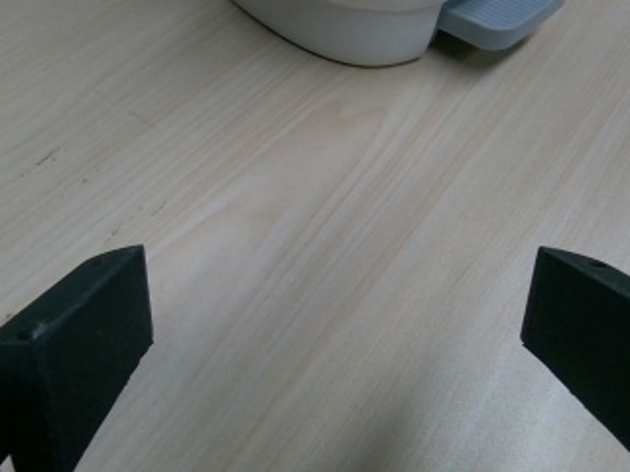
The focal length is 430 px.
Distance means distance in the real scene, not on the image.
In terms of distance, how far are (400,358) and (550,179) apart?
0.354 ft

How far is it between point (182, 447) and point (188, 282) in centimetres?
5.8

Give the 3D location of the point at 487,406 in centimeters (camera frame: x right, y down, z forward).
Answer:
(5.7, 5.7, 14.3)

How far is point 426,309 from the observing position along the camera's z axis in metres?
0.160

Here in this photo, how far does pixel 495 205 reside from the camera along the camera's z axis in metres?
0.184

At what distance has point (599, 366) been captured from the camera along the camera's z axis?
78 millimetres

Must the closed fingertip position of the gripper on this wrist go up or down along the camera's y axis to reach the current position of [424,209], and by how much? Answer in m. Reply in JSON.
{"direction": "up", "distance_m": 0.019}

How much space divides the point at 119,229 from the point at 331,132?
10.4 cm

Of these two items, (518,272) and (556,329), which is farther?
(518,272)

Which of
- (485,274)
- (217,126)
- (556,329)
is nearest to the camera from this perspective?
(556,329)

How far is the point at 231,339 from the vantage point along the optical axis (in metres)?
0.153

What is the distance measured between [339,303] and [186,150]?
0.332 ft

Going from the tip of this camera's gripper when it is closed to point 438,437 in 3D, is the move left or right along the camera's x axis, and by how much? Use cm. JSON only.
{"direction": "right", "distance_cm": 3.4}

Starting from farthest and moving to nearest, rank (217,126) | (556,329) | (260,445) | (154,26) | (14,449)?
(154,26) → (217,126) → (260,445) → (556,329) → (14,449)

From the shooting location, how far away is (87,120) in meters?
0.205

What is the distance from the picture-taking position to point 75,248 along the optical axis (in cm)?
17.0

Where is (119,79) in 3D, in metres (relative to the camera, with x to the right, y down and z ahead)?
(-0.103, -0.082, 0.220)

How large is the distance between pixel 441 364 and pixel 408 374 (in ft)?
0.041

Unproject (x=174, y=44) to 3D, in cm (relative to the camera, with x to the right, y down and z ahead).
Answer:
(-7.9, -10.7, 23.5)

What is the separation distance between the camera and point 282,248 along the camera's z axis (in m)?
0.172

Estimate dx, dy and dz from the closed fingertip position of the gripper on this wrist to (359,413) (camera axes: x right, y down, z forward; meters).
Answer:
(0.009, 0.052, 0.028)

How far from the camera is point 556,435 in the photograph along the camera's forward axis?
0.456 ft

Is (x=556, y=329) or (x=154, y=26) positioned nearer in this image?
(x=556, y=329)

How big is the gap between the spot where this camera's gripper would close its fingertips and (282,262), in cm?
5.8

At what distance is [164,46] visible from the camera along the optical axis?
0.234 m

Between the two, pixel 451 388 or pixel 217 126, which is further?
pixel 217 126

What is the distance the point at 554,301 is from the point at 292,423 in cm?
9.0
